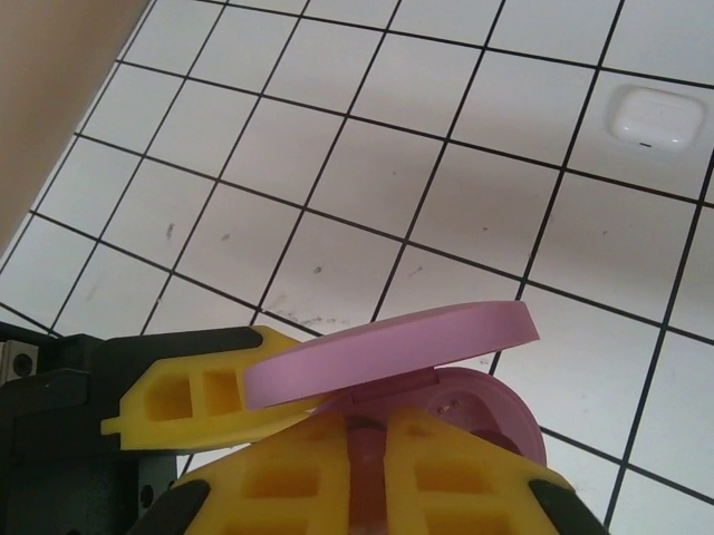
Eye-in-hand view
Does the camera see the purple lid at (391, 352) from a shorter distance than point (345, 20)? Yep
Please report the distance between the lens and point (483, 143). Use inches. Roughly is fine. Around 15 inches
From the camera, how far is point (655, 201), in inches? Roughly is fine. Around 13 inches
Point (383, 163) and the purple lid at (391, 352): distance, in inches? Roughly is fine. Around 14 inches
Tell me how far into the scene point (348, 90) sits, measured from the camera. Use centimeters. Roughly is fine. Around 43 centimeters
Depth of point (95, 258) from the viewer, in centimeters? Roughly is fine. Around 44 centimeters
